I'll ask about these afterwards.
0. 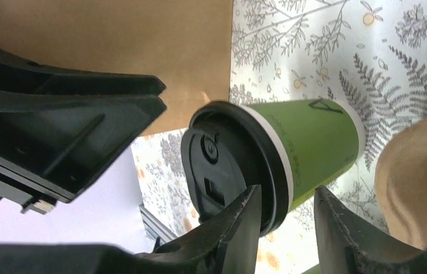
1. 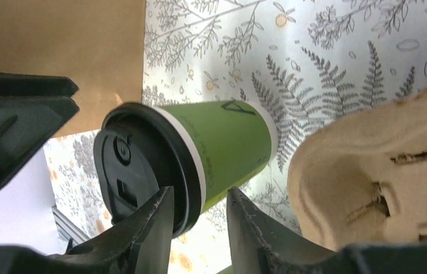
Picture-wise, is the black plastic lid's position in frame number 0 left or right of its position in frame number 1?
right
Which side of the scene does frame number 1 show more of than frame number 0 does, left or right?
right
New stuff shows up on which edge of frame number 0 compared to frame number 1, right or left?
left
